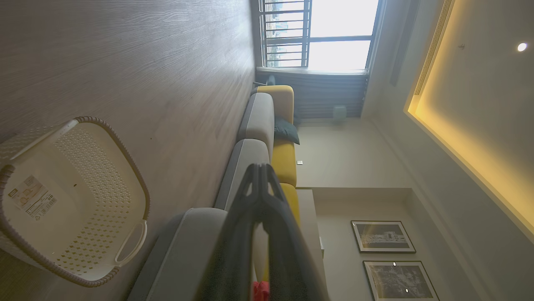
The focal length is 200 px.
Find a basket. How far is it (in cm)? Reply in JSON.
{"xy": [62, 200], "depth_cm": 43.4}
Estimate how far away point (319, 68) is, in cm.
362.4
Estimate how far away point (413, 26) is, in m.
2.95
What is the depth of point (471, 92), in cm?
221.4
